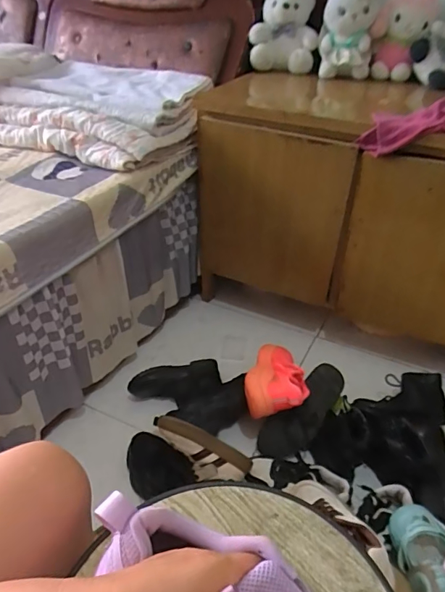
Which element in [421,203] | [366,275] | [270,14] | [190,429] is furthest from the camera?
[270,14]

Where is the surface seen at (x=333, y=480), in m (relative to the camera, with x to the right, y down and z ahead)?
(0.204, 0.338, 0.808)

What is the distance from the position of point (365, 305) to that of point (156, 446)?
0.572 m

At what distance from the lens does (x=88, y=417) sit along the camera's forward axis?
99.0cm

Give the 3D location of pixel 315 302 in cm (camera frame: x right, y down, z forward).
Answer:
(24.0, 1.6, 115.4)

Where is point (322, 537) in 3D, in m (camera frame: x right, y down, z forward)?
(0.090, 0.216, 0.392)

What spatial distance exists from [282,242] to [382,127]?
375 millimetres

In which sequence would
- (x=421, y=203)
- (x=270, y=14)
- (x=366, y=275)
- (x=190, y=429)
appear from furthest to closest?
(x=270, y=14) → (x=366, y=275) → (x=421, y=203) → (x=190, y=429)

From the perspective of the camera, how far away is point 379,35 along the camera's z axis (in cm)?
112.4

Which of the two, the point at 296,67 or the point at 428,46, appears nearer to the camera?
the point at 428,46

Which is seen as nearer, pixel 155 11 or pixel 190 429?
pixel 190 429

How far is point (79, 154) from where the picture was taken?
980 millimetres

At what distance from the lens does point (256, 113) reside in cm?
95.3

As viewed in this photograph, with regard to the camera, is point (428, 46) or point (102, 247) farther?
point (428, 46)

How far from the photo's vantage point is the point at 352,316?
1095 mm

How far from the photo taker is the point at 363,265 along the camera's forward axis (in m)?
1.003

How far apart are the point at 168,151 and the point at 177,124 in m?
0.073

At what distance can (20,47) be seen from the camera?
1.287 m

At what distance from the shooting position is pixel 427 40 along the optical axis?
3.594 ft

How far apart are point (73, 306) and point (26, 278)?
135mm

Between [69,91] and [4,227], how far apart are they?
1.543ft

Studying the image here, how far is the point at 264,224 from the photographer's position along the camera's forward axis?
114.0 centimetres

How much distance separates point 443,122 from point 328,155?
21.4 centimetres
